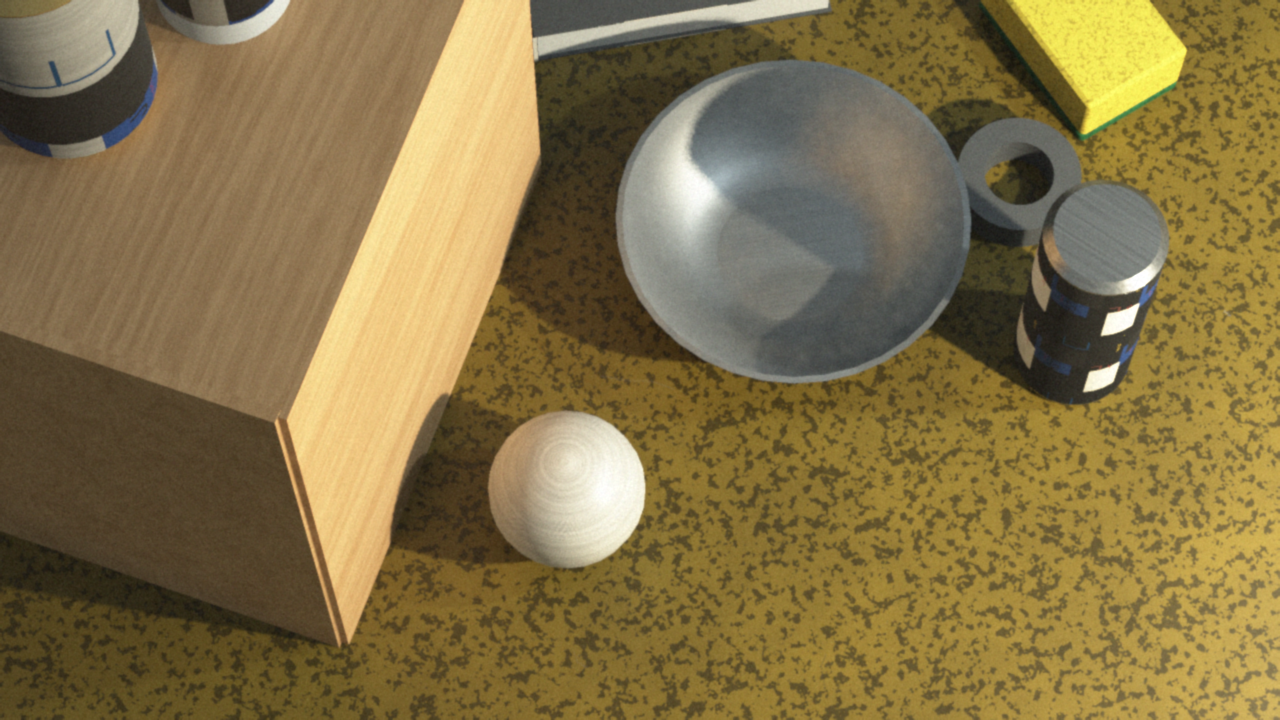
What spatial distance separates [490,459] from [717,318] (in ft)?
0.399

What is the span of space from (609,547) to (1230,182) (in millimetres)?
348

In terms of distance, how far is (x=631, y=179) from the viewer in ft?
5.047

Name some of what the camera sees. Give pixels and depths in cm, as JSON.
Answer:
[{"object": "bowl", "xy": [793, 221], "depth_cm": 157.1}, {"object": "ball", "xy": [566, 489], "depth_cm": 145.5}]

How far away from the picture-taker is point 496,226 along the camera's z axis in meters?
1.522

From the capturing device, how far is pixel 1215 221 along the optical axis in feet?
5.165

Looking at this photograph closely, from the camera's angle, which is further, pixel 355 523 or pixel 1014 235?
pixel 1014 235

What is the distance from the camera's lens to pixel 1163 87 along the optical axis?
1.590 m

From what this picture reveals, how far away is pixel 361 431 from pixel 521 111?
0.188 metres

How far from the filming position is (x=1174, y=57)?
1.566 m

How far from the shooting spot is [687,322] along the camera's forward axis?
153.3cm

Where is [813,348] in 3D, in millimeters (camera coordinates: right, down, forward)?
(78, -5, 1541)

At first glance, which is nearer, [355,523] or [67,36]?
[67,36]

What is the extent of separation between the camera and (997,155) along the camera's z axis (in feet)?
5.170

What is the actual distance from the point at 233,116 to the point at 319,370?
0.104 meters

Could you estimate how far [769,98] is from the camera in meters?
1.568

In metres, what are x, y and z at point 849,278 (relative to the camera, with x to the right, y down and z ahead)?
(0.096, -0.037, 1.560)

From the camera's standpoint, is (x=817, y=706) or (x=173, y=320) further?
(x=817, y=706)
